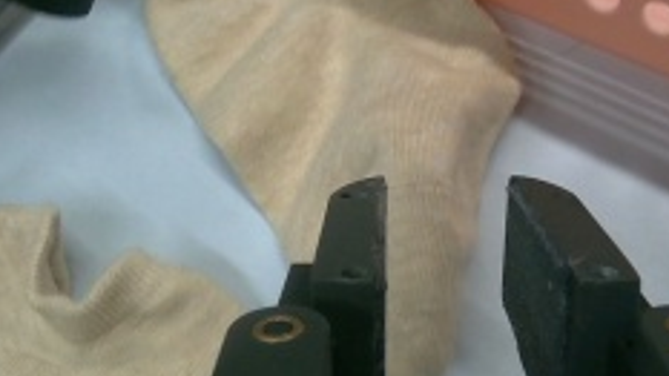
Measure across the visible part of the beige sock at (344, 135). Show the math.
Real size ≈ 8.0 cm
Edges: (253, 197), (498, 32)
Apparent size = √((498 - 253)² + (197 - 32)²) = 295 px
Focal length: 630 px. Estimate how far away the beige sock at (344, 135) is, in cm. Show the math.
Depth = focal length · real size / apparent size = 630 · 8.0 / 295 = 17.1 cm
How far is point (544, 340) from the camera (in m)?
0.08
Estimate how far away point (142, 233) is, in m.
0.17
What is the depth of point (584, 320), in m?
0.07
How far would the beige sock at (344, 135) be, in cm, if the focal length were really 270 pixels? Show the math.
Depth = focal length · real size / apparent size = 270 · 8.0 / 295 = 7.3 cm
